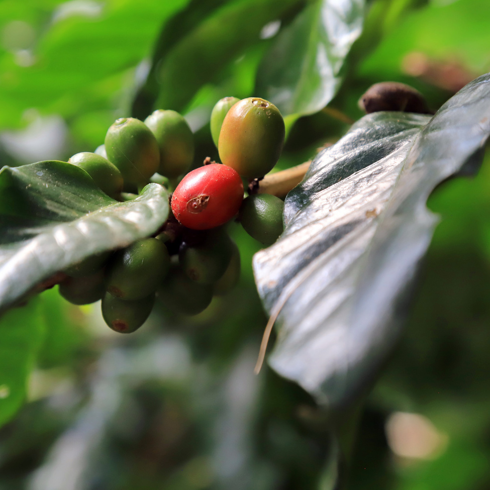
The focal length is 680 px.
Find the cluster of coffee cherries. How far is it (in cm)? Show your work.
Pixel: (192, 204)
Endpoints: (104, 320), (259, 98)
Size in pixels = √((259 − 104)² + (320 − 98)²) = 271 px
True size ≈ 5.4 cm
Distance = focal length × true size / size in pixels = 680 × 5.4 / 271 = 13.5 cm
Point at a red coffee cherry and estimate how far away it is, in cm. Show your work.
Pixel: (208, 197)
Endpoints: (175, 217), (239, 176)
Size in pixels = √((239 − 175)² + (217 − 176)²) = 76 px
True size ≈ 1.4 cm
Distance = focal length × true size / size in pixels = 680 × 1.4 / 76 = 12.5 cm
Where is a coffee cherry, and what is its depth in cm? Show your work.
Pixel: (252, 137)
Endpoints: (245, 177), (258, 98)
Size in pixels = √((258 − 245)² + (177 − 98)²) = 80 px
True size ≈ 1.6 cm
Distance = focal length × true size / size in pixels = 680 × 1.6 / 80 = 13.6 cm
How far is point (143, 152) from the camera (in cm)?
14.1
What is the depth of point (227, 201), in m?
0.13
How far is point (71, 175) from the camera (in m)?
0.13
